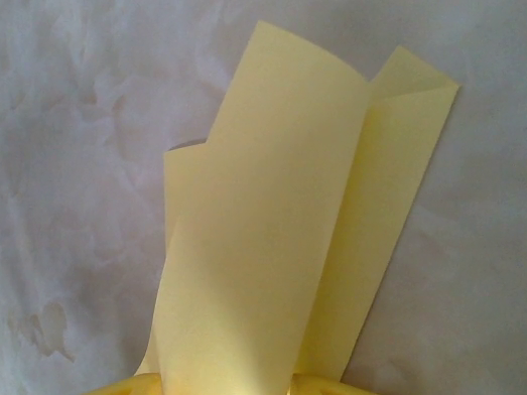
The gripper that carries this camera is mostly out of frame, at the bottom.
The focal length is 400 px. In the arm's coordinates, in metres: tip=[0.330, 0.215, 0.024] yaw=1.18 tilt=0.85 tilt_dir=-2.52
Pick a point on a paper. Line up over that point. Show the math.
Paper: pixel (253, 194)
Going straight down, the gripper lands at: (248, 384)
Offset right in the picture ≈ -0.001 m
Offset up in the picture ≈ 0.047 m
Picture right, in the arm's axes = (cos(yaw), sin(yaw)) = (cos(1.18), sin(1.18)) = (0.381, 0.925)
Picture up, in the arm's axes = (-sin(yaw), cos(yaw)) = (-0.925, 0.381)
Move = offset right × picture right + offset up × picture up = -0.001 × (0.381, 0.925) + 0.047 × (-0.925, 0.381) = (-0.044, 0.017) m
Goal = tip + move = (0.330, 0.215) + (-0.044, 0.017) = (0.286, 0.232) m
Length of the move = √((-0.044)² + 0.017²) = 0.047 m
Lined up already (within 0.02 m)? 0.047 ≥ 0.02, so no
